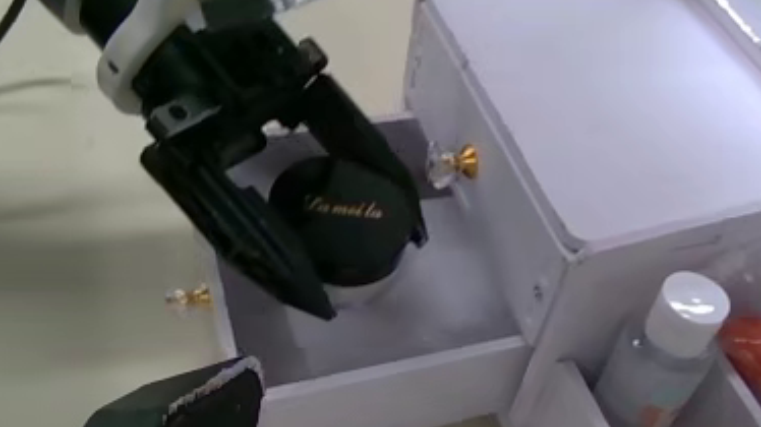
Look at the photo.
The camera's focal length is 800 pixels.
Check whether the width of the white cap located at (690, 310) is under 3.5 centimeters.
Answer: yes
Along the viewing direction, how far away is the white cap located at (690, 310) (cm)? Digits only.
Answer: 26.0
